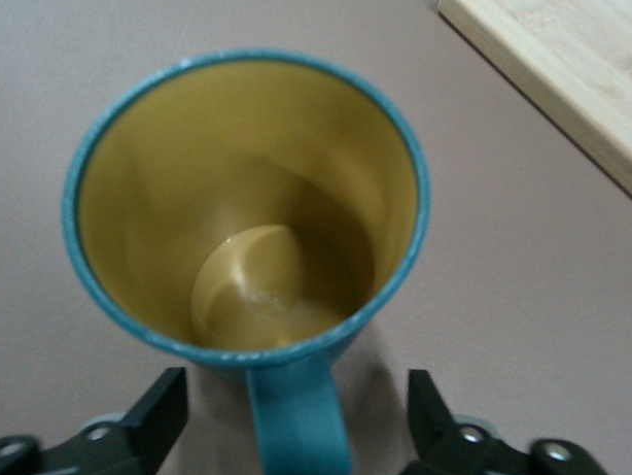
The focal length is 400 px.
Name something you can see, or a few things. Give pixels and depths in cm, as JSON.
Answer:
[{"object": "cup", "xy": [300, 444], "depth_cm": 9.7}]

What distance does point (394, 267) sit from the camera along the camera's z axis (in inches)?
3.82

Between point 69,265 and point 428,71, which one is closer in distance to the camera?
point 69,265

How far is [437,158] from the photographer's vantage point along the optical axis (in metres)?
0.219

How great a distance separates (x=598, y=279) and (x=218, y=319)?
181mm

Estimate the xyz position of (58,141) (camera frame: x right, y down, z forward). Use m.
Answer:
(-0.138, -0.051, 0.214)

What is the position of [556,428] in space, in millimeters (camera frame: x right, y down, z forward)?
(99, 78, 160)

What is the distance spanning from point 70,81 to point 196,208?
0.154m

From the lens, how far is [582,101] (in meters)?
0.222

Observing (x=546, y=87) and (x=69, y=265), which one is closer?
(x=69, y=265)

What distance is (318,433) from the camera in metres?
0.098

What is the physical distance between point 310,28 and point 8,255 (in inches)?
8.48

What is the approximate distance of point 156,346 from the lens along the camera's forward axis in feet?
0.256

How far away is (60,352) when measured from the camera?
0.545ft

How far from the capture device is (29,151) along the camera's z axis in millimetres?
211

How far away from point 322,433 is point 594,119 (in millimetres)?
224

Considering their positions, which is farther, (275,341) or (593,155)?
(593,155)

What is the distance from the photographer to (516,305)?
7.19 inches
